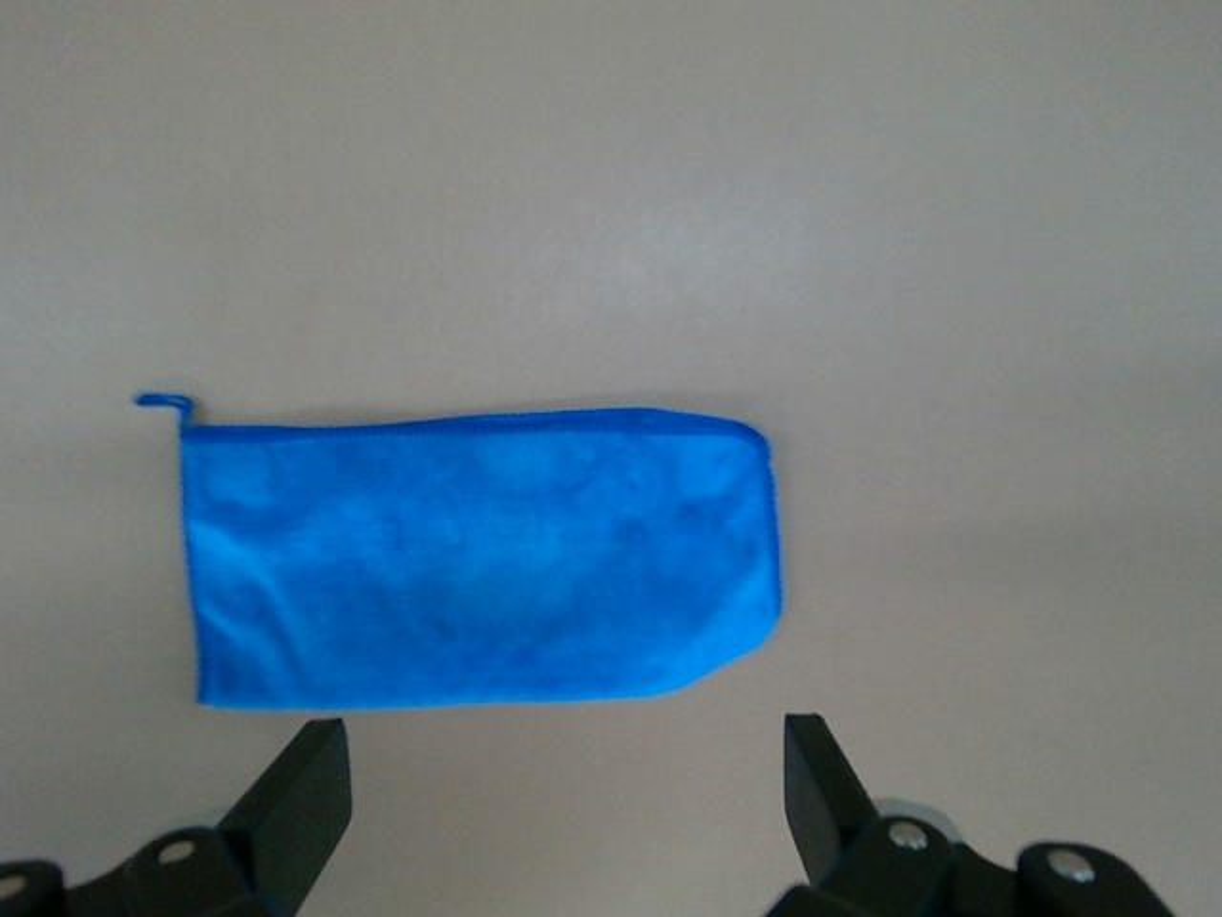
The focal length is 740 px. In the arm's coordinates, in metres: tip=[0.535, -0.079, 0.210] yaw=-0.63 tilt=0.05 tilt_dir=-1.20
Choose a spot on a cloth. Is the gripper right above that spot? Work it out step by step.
Cloth: pixel (562, 554)
Spot straight below the gripper: (572, 522)
Offset right in the picture: about -0.005 m
Offset up in the picture: about -0.016 m
Picture right, in the arm's axes = (cos(yaw), sin(yaw)) = (cos(-0.63), sin(-0.63)) = (0.808, -0.589)
Picture up, in the arm's axes = (-sin(yaw), cos(yaw)) = (0.589, 0.808)
Move = offset right * picture right + offset up * picture up = -0.005 * (0.808, -0.589) + (-0.016) * (0.589, 0.808) = (-0.013, -0.010) m
Goal = tip + move = (0.535, -0.079) + (-0.013, -0.010) = (0.522, -0.089) m
Length of the move = sqrt((-0.013)^2 + (-0.010)^2) = 0.016 m
Lined up (within 0.02 m)? 0.016 < 0.02, so yes
